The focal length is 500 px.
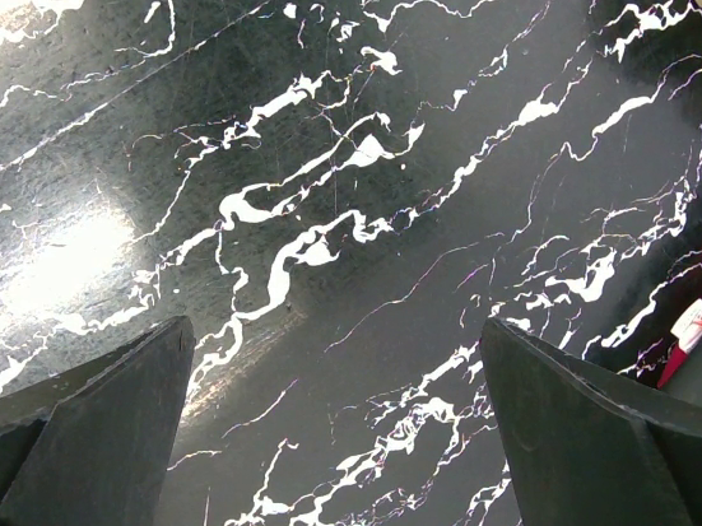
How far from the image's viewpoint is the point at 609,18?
302 mm

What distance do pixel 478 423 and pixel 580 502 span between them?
10.52 inches

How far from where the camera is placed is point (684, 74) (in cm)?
33.0

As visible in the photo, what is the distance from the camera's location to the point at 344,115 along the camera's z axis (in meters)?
0.27

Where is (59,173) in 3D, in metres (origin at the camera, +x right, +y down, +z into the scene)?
(-0.137, -0.042, 0.229)

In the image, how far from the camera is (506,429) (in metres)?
0.13

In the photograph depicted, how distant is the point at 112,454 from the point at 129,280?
17.0cm

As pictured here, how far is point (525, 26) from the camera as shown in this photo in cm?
28.6

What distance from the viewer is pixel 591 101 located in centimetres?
31.2

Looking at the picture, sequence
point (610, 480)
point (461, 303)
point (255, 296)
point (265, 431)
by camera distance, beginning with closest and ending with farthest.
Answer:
point (610, 480), point (255, 296), point (265, 431), point (461, 303)

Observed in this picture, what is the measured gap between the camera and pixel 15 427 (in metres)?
0.07

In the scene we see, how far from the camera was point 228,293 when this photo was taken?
267mm

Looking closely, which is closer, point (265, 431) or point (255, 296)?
point (255, 296)

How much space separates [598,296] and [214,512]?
0.29 metres

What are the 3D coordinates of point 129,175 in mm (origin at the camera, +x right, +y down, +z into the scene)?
(-108, -43, 239)

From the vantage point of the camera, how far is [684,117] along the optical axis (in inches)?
13.31

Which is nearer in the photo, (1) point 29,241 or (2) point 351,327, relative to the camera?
(1) point 29,241

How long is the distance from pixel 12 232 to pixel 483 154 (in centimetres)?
25.2

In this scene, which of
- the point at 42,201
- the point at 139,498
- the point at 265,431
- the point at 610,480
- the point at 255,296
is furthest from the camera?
the point at 265,431

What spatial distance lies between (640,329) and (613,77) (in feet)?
0.60

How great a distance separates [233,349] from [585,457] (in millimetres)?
217

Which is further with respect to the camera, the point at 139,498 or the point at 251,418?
the point at 251,418

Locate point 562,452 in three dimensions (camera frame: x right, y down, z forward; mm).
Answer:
(40, 36, 95)
